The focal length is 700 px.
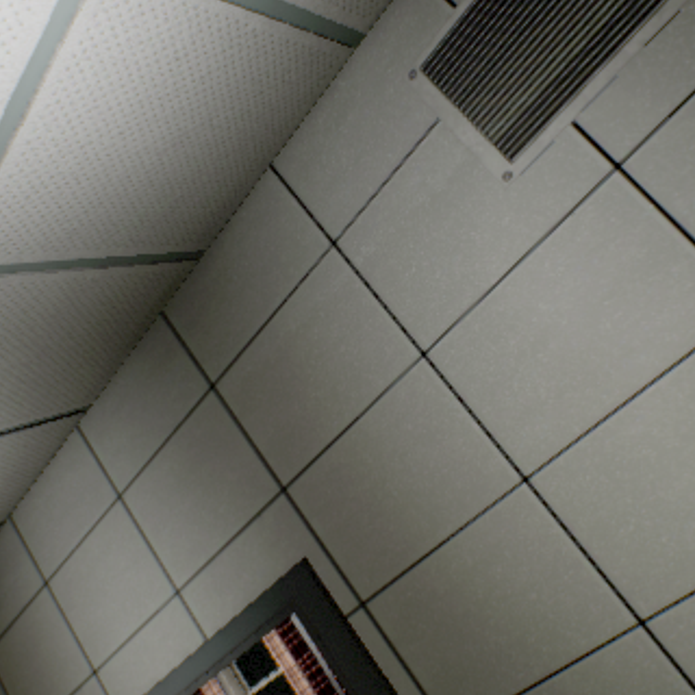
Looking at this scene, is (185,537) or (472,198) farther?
(185,537)

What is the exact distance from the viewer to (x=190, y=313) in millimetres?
2772

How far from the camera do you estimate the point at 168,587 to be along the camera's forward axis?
3107 millimetres

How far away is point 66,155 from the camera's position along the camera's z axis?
1.77 metres

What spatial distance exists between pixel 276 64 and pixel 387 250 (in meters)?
0.67

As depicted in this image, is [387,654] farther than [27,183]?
Yes

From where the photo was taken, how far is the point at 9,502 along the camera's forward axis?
3.51m

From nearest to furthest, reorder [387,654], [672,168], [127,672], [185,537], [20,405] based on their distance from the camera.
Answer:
[672,168], [387,654], [20,405], [185,537], [127,672]

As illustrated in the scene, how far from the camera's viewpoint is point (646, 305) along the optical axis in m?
1.84

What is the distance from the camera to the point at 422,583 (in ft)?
7.83

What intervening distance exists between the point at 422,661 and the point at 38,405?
5.72ft

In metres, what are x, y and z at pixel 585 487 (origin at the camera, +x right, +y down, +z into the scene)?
(0.69, 0.39, 2.02)

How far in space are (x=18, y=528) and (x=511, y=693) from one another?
2602 mm

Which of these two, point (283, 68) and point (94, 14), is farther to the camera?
point (283, 68)

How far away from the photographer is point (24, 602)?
3750mm

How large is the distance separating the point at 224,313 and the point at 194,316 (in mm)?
161

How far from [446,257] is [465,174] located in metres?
0.26

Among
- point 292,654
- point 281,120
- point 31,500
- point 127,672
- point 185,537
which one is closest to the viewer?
point 281,120

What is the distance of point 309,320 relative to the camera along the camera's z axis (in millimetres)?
2455

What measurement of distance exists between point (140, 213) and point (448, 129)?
99 centimetres

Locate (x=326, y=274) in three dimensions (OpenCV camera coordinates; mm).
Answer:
(-67, -260, 2382)

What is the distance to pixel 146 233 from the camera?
2.29 metres

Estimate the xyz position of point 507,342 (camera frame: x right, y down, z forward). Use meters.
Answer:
(0.48, -0.02, 2.07)
